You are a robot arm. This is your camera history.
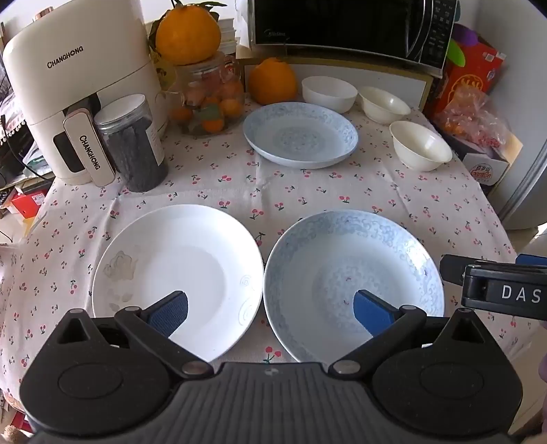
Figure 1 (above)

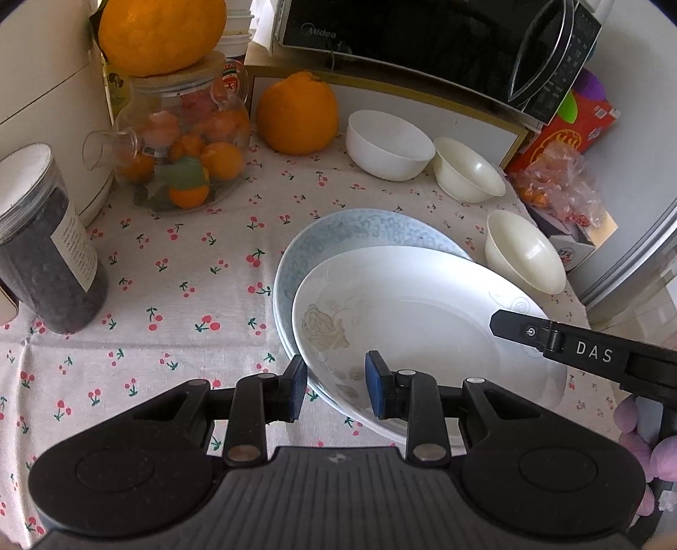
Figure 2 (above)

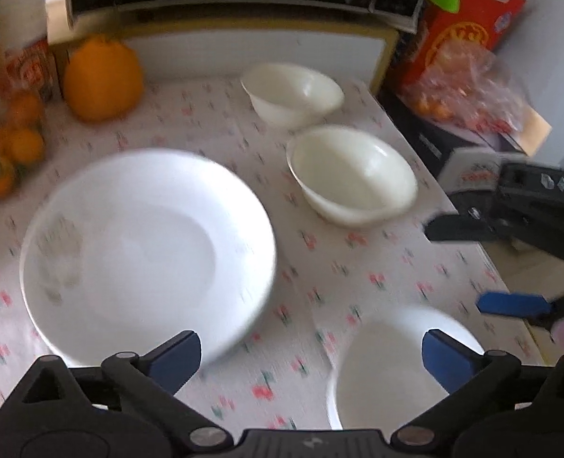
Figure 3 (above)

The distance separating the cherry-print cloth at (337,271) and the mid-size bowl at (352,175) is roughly 11.2 cm.
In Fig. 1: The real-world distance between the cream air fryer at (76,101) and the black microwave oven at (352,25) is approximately 50.0 cm.
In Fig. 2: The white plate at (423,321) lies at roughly 20.6 cm from the camera.
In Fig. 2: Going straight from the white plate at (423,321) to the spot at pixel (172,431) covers 17.4 cm.
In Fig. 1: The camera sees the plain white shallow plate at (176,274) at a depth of 24.7 cm.
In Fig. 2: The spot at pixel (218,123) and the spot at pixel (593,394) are 48.1 cm apart.
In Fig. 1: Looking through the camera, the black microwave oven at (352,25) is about 38.7 cm away.
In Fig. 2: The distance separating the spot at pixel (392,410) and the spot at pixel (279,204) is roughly 23.2 cm.
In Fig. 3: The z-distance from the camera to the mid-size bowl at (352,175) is 34.3 cm.
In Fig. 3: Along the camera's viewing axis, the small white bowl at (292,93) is 41.2 cm out.
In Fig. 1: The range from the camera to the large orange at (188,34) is 26.3 cm.
